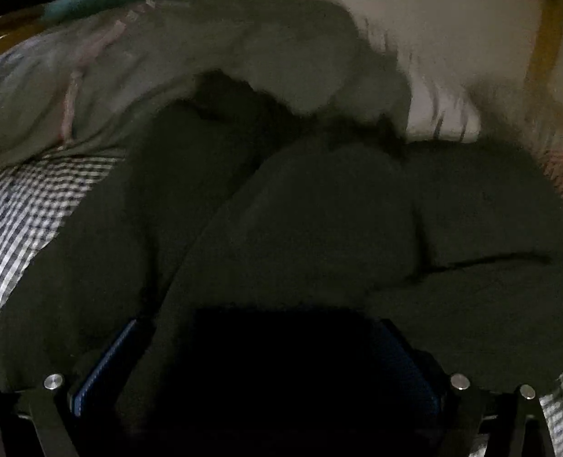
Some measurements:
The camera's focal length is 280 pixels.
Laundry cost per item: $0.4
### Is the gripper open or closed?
It's open.

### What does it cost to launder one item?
Laundering one item costs $0.4.

### Out of the spot at pixel 75,144 and the spot at pixel 249,44, which one is the farther away?
The spot at pixel 249,44.

### Does the spot at pixel 219,53 appear closer to the camera than the spot at pixel 58,222 in this picture?
No.

### Of the spot at pixel 125,82 and the spot at pixel 94,176, which sits deeper in the scene?
The spot at pixel 125,82.

### Quick one: depth of the spot at 179,63 in inches?
Around 14.8 inches.

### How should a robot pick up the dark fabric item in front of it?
Pinch a raised fold of the fabric firmly and lift it slowly so it doesn't slip or snag.

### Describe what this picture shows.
A dark, crumpled piece of fabric lies in front of the gripper, with a grey fabric item and a checked black-and-white cloth behind it.

